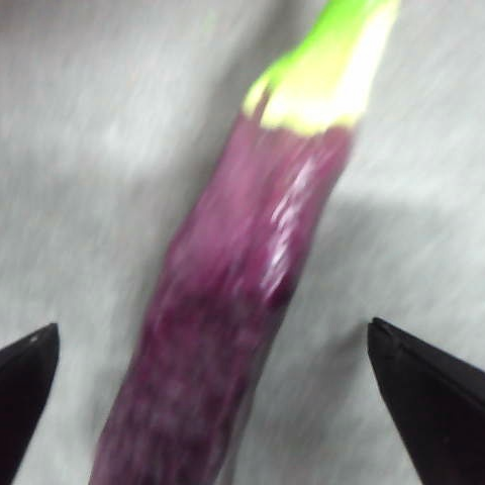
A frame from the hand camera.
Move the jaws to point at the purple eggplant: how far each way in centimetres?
right: 0.6 centimeters, then up: 2.8 centimeters
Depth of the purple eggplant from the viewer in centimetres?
approx. 11.6 centimeters
